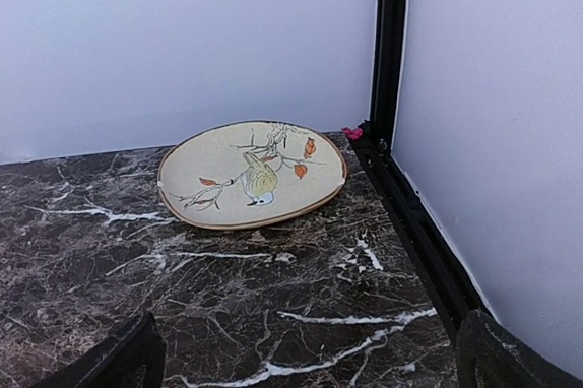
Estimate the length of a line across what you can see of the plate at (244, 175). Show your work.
Physical size ≈ 19.3 cm
Opposite edges: (160, 196), (340, 151)
Size in pixels = √((340 - 160)² + (196 - 151)²) = 186 px
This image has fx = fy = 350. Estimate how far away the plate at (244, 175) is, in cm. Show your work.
Depth = focal length · physical size / size in pixels = 350 · 19.3 / 186 = 36.3 cm
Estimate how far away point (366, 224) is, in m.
0.319
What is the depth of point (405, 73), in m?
0.442
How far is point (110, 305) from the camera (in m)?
0.231
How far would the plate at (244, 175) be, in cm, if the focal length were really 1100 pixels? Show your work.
Depth = focal length · physical size / size in pixels = 1100 · 19.3 / 186 = 114.1 cm
